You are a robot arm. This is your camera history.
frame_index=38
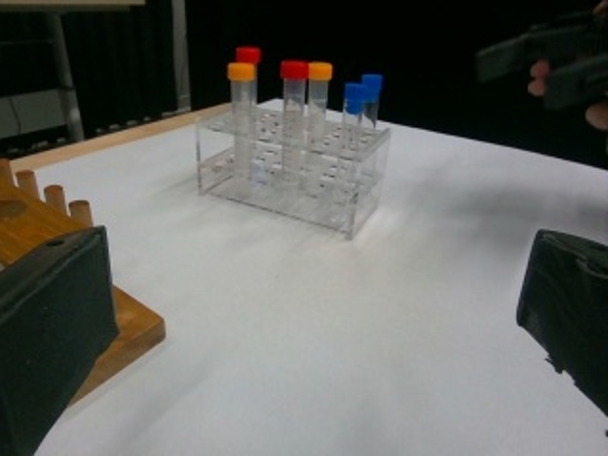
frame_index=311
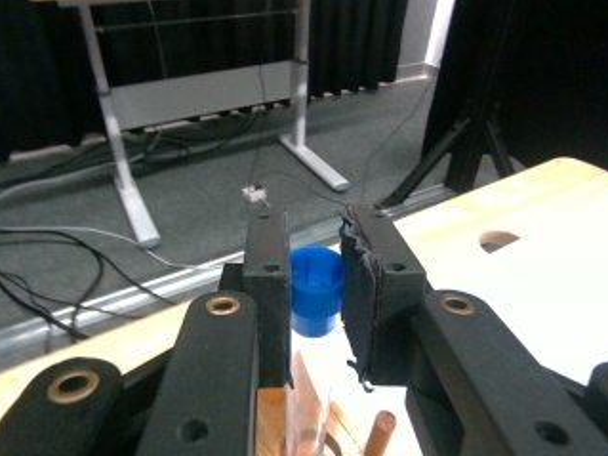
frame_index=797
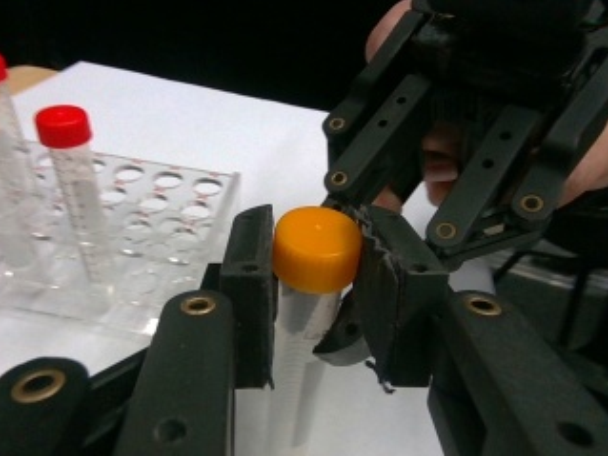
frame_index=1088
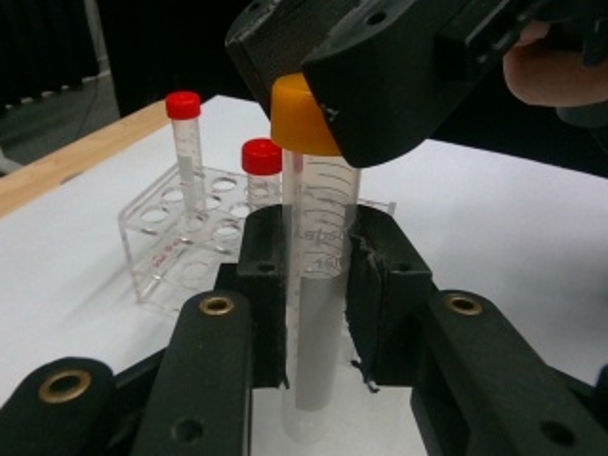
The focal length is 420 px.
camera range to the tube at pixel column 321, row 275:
0.1 meters
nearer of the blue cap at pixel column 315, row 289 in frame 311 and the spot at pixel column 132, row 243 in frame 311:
the blue cap at pixel column 315, row 289 in frame 311
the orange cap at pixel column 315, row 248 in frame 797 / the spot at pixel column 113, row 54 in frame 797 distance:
1.3 meters
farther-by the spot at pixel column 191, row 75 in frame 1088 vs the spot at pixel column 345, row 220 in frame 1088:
1.3 meters
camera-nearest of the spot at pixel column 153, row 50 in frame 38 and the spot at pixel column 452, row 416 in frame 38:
the spot at pixel column 452, row 416 in frame 38
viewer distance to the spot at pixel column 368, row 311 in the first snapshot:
0.3 meters
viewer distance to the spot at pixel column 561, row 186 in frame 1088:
0.4 meters
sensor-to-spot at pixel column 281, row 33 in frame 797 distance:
0.9 meters
